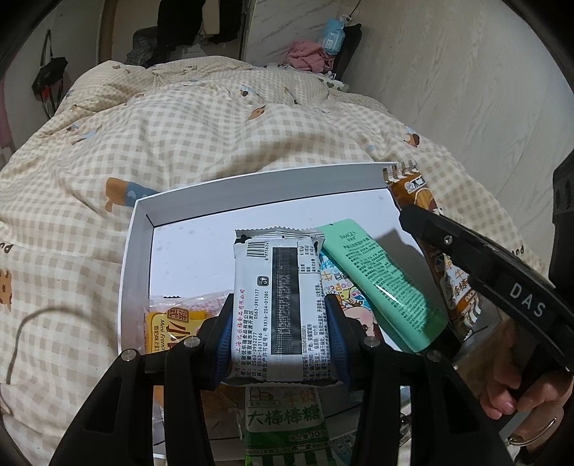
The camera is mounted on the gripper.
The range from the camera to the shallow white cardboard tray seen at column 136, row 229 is 6 inches.
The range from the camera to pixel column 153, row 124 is 7 inches.
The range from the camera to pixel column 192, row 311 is 4 inches.
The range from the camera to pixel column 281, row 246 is 5 inches.
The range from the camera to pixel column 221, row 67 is 26 inches.
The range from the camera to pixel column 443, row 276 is 5 inches.
